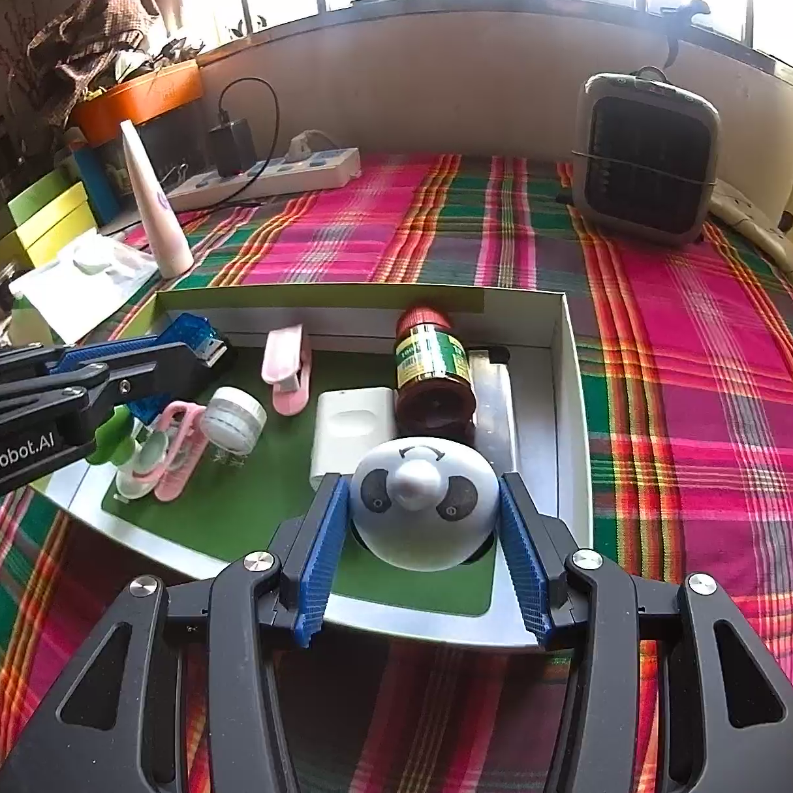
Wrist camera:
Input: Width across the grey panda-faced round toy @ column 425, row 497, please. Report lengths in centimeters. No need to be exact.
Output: 4
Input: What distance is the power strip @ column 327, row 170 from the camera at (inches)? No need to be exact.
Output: 15
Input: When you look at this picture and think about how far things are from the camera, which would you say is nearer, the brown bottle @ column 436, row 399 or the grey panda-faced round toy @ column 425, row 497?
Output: grey panda-faced round toy
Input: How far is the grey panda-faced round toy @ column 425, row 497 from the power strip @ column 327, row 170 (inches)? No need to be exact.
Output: 15
